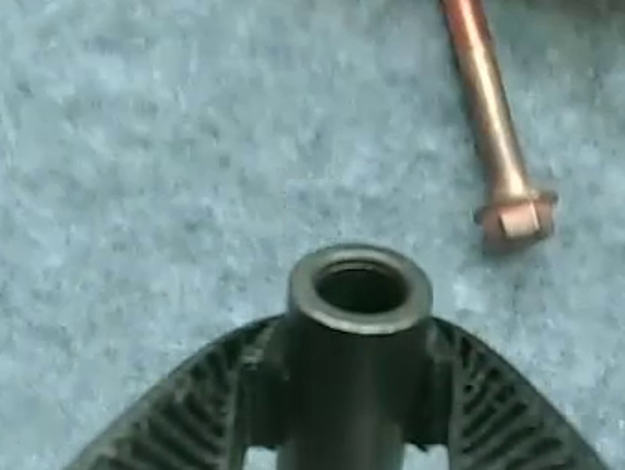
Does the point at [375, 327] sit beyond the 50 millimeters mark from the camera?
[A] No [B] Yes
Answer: [B]
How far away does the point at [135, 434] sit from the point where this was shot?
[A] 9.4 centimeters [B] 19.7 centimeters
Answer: [A]
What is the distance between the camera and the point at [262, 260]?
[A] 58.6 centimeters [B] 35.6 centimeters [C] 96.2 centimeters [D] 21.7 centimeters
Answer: [D]
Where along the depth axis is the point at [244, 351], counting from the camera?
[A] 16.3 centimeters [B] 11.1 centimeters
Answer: [B]
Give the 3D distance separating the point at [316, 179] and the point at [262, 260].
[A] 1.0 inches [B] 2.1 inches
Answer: [A]
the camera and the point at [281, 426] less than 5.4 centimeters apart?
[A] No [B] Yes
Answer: [A]
